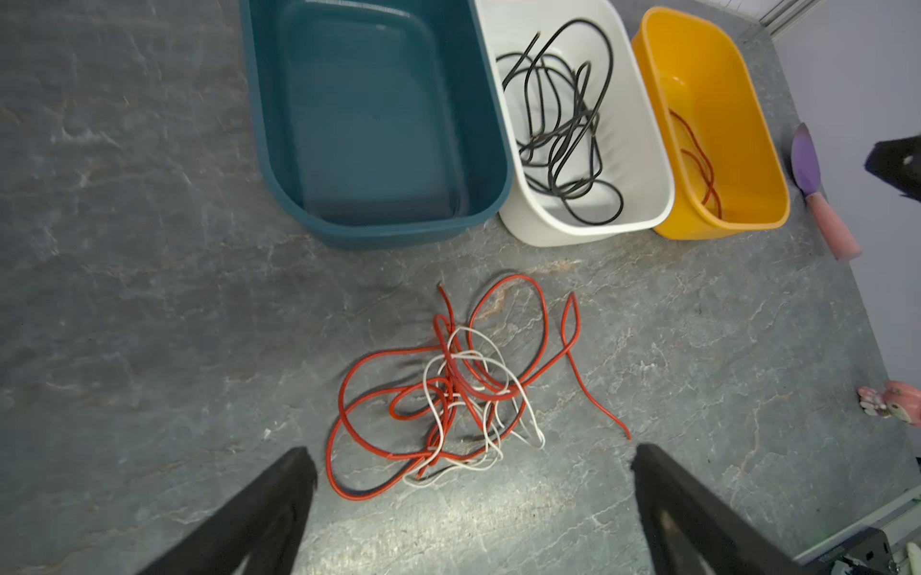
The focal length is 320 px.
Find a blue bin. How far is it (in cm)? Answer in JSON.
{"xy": [385, 156], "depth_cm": 27.6}
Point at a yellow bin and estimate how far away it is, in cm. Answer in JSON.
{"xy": [689, 58], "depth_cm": 41.2}
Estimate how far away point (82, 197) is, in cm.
20.7
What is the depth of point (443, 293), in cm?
26.8
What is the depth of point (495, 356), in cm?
27.4
